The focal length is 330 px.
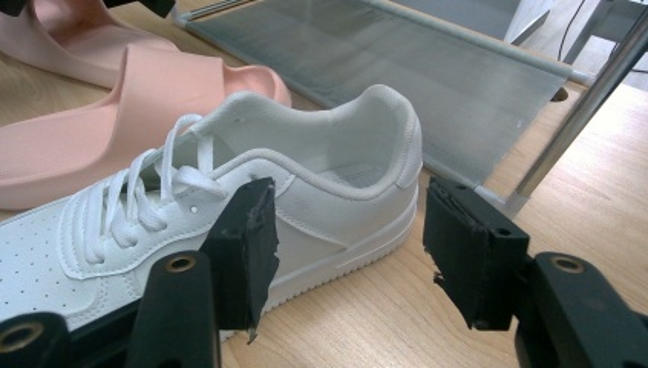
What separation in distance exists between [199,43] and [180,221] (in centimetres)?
35.3

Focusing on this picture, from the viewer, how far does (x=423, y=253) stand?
0.769 ft

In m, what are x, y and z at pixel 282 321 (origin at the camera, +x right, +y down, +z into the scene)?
(-0.025, 0.083, 0.201)

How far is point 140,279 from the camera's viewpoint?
0.153 m

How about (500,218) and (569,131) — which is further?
(569,131)

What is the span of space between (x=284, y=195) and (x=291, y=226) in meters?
0.018

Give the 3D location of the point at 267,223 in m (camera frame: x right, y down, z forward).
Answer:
(-0.015, 0.010, 0.088)

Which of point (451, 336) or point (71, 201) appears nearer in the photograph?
point (71, 201)

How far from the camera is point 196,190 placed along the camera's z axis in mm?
152

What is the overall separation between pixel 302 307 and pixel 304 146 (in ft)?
0.341

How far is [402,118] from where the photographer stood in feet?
0.603

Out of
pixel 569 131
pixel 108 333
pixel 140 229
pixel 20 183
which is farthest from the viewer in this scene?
pixel 20 183

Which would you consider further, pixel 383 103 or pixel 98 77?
pixel 98 77

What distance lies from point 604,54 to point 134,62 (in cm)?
208.8

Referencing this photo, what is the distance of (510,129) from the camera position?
0.325 m

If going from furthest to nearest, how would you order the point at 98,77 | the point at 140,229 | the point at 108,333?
the point at 98,77 > the point at 140,229 > the point at 108,333

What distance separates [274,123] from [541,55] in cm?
40.1

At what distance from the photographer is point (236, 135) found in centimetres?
18.8

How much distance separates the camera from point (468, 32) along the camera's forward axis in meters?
0.454

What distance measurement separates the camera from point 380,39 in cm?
44.3

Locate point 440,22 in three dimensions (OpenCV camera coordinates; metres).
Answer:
(0.166, -0.230, 0.472)

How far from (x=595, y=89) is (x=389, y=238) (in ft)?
0.454

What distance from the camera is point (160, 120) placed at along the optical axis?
0.794 ft
